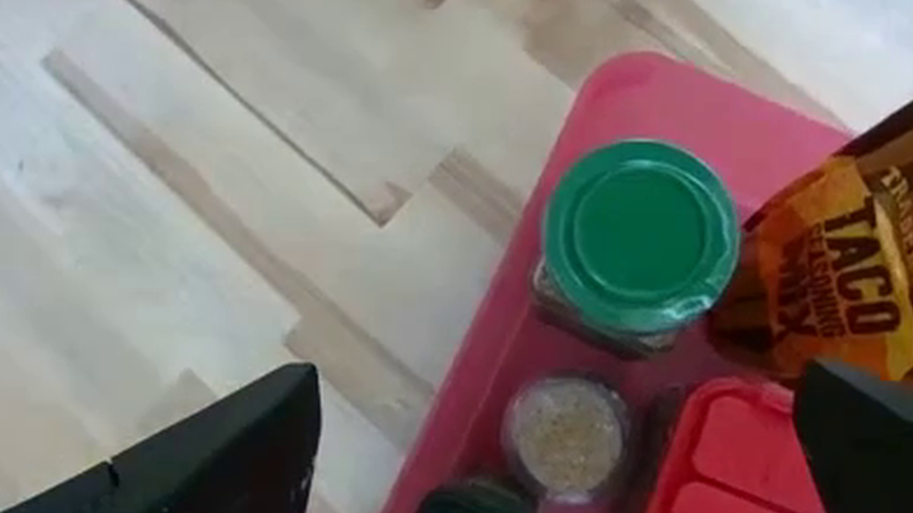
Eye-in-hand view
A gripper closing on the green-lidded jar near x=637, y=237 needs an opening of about 44 millimeters.
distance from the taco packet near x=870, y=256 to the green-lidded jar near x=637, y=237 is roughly 69 millimeters
